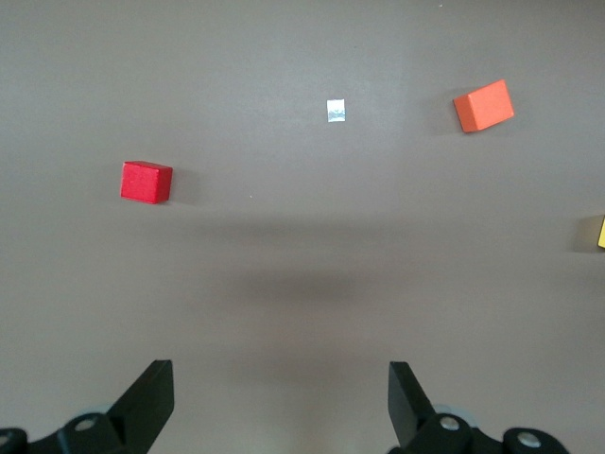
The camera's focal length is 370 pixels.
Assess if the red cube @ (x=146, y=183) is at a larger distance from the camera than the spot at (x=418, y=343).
No.

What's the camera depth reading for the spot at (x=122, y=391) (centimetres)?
61.2cm.

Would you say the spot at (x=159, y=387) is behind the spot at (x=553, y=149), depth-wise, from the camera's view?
No.

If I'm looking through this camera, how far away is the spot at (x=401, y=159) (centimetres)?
52.3cm.

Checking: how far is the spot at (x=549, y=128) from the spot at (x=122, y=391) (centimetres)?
77.9cm.

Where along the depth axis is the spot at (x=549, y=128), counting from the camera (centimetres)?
51.1cm.

